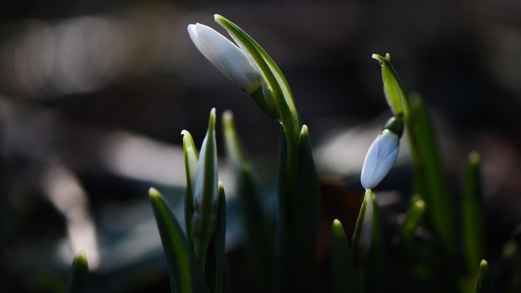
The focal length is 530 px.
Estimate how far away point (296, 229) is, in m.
0.134
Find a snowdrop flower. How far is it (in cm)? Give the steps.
Location: (225, 57)
Endpoints: (188, 24), (258, 88)
Size in the image = √((258 - 188)² + (88 - 24)²) = 95 px
True size ≈ 2.2 cm
Distance from the camera = focal length × true size / size in the image = 530 × 2.2 / 95 = 12.3 cm
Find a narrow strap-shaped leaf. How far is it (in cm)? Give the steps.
Location: (425, 160)
Endpoints: (388, 56), (452, 249)
Size in the image = √((452 - 388)² + (249 - 56)²) = 203 px
True size ≈ 6.1 cm
Distance from the camera = focal length × true size / size in the image = 530 × 6.1 / 203 = 15.9 cm
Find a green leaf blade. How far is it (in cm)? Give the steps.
Location: (250, 208)
Endpoints: (227, 111), (269, 289)
Size in the image = √((269 - 227)² + (289 - 111)²) = 183 px
True size ≈ 5.6 cm
Distance from the camera = focal length × true size / size in the image = 530 × 5.6 / 183 = 16.2 cm
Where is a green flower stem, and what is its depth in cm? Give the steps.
Location: (281, 105)
Endpoints: (226, 19), (290, 234)
Size in the image = √((290 - 226)² + (234 - 19)²) = 224 px
True size ≈ 5.3 cm
Distance from the camera = focal length × true size / size in the image = 530 × 5.3 / 224 = 12.5 cm
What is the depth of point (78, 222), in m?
0.207
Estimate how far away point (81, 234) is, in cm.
20.0
